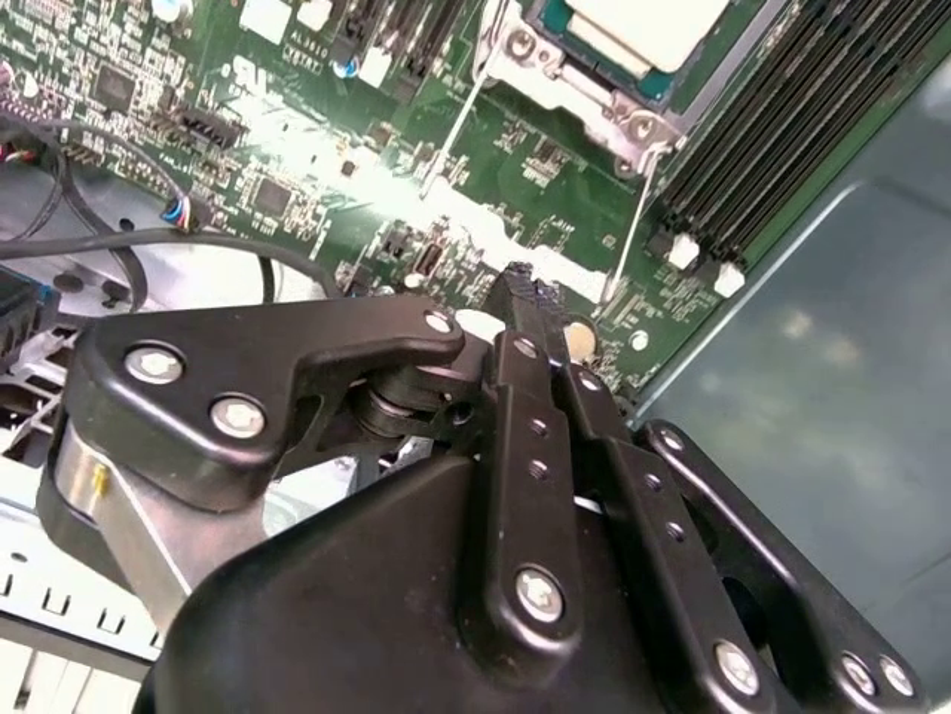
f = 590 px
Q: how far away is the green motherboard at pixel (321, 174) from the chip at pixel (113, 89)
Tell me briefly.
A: It's about 0.071 meters.
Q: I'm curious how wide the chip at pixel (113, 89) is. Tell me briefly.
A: Somewhere near 0.013 meters.
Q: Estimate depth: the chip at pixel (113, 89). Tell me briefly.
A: Close to 0.192 meters.
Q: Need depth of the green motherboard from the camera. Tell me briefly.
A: About 0.204 meters from the camera.
